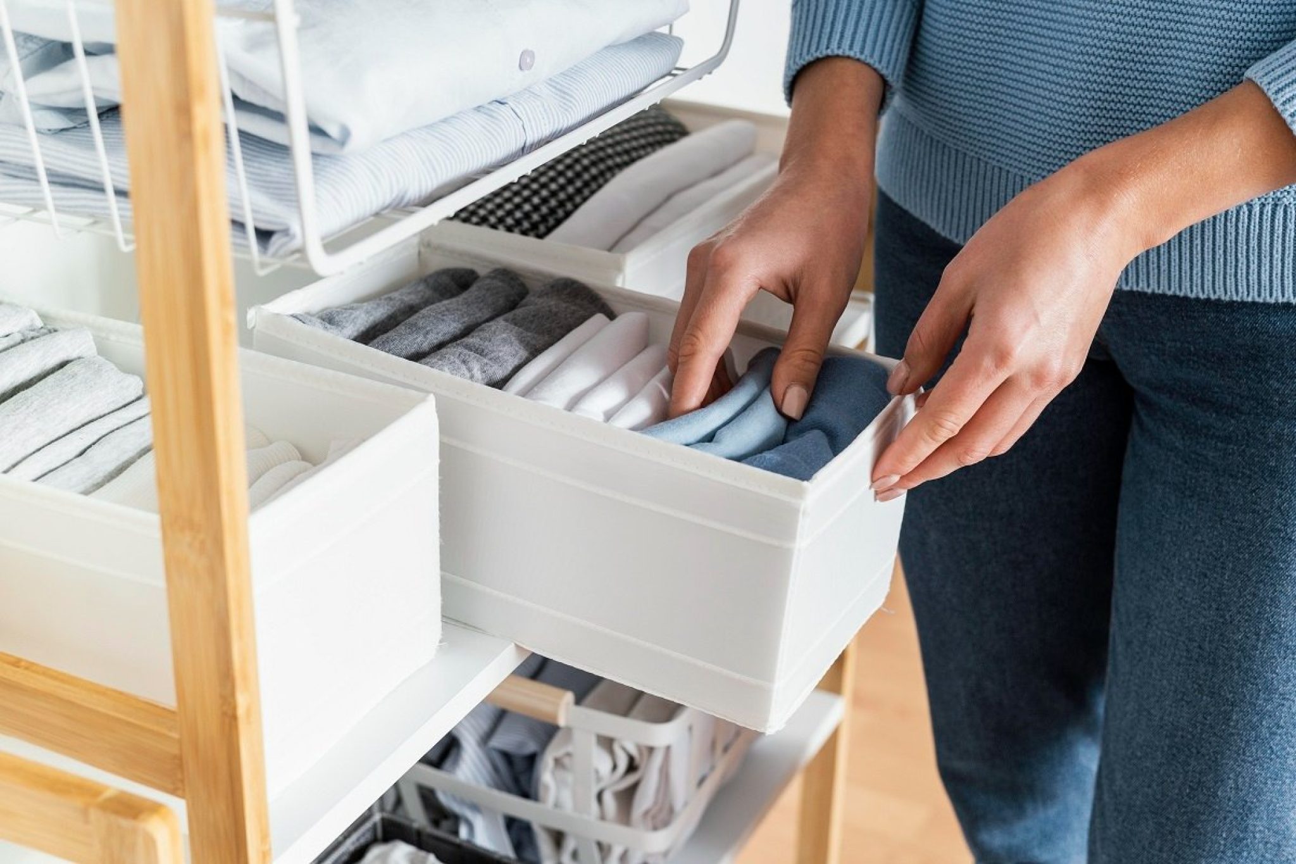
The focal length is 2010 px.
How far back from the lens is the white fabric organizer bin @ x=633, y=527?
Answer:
Approximately 89.4 centimeters
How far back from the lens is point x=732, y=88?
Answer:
Approximately 166.0 centimeters
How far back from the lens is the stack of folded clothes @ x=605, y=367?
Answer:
Approximately 98.5 centimeters
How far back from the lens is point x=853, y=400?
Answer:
Approximately 95.7 centimeters
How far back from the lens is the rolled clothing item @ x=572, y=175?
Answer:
Approximately 130.1 centimeters
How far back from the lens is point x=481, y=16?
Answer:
Approximately 89.6 centimeters
